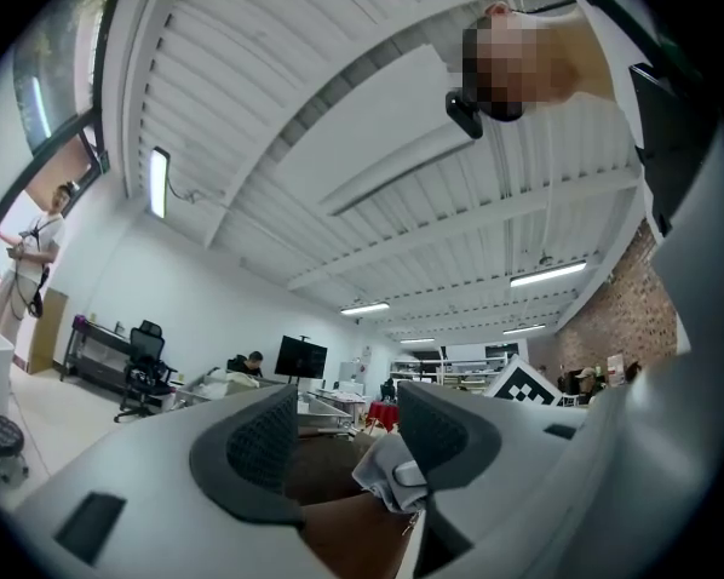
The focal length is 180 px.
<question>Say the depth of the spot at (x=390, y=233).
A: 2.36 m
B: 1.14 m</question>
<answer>A</answer>
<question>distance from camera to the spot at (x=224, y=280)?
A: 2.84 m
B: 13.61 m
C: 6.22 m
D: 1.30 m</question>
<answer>A</answer>
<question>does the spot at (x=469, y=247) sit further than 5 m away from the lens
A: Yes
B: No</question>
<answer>B</answer>
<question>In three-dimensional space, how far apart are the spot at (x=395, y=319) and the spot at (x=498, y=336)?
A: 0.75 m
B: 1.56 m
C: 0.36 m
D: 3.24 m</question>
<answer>D</answer>
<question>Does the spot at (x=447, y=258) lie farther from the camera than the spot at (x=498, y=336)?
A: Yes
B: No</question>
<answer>B</answer>
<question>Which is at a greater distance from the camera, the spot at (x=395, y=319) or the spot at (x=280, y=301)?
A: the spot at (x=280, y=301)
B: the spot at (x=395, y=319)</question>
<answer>B</answer>
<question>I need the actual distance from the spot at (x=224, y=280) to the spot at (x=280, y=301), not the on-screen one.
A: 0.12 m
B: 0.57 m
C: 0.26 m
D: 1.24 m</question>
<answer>D</answer>
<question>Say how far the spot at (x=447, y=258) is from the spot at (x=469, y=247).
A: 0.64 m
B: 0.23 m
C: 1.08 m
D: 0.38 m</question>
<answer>D</answer>
